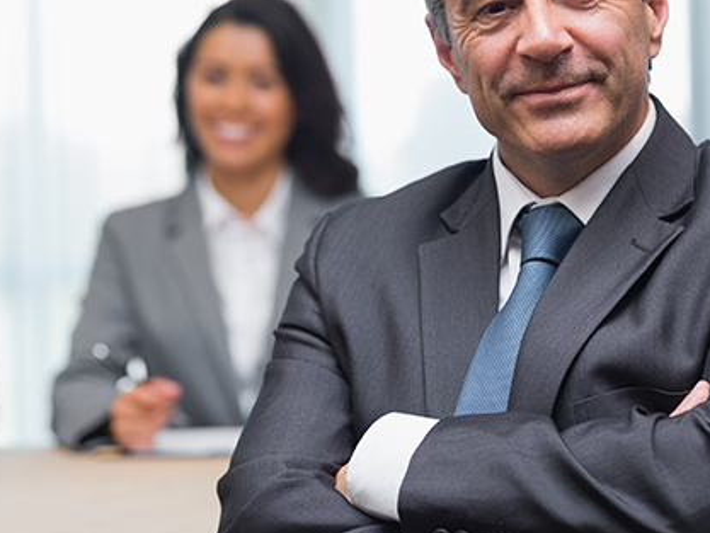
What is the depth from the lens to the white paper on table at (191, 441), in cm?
205.9
